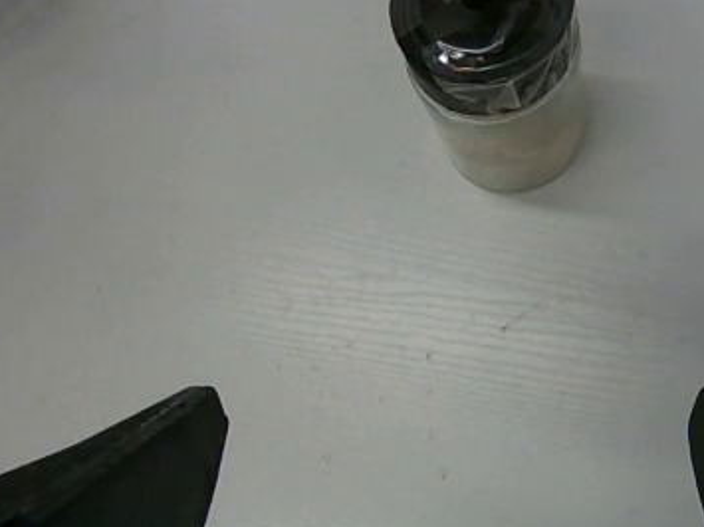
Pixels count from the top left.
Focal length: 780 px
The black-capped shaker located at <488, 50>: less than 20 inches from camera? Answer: yep
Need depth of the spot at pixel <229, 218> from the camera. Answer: 15.2 inches
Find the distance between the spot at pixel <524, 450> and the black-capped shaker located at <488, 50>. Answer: 6.6 inches
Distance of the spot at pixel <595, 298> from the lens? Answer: 12.8 inches
